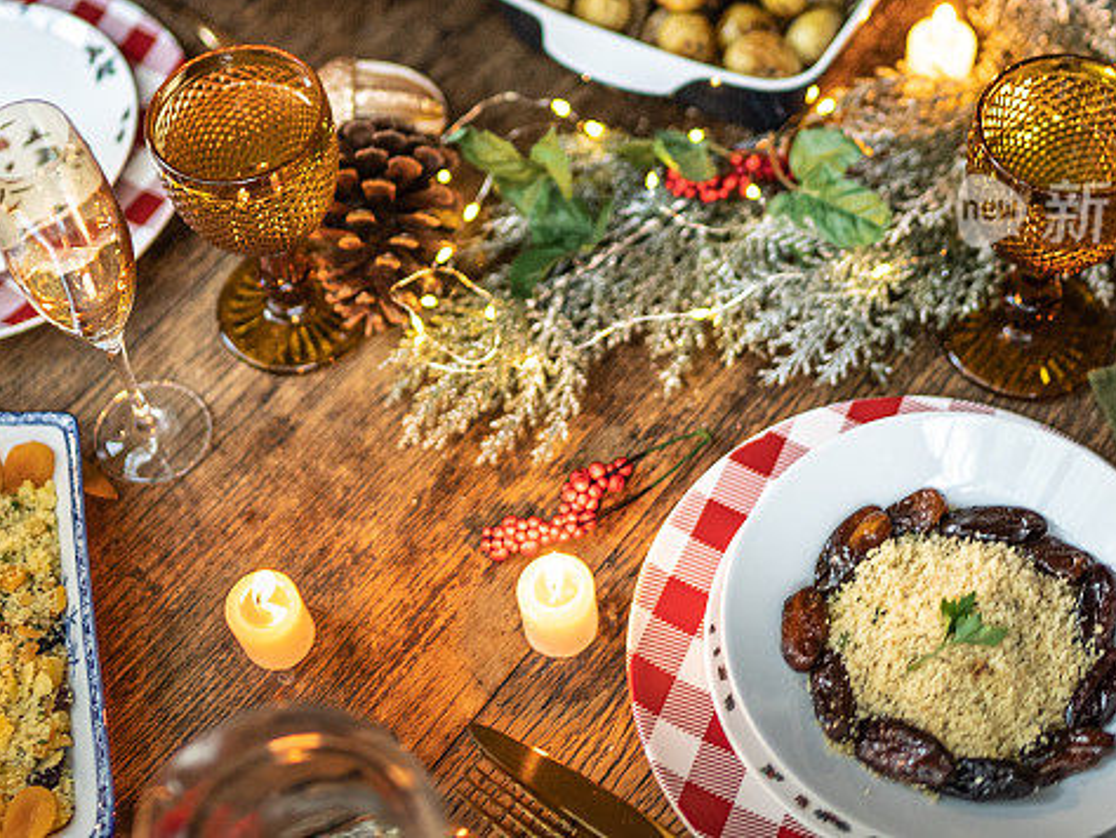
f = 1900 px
Give the depth of the champagne flute at (83, 276) relative to the camera.
[a] 9.0 centimeters
[b] 19.7 centimeters
[c] 43.4 centimeters
[d] 95.4 centimeters
Answer: [d]
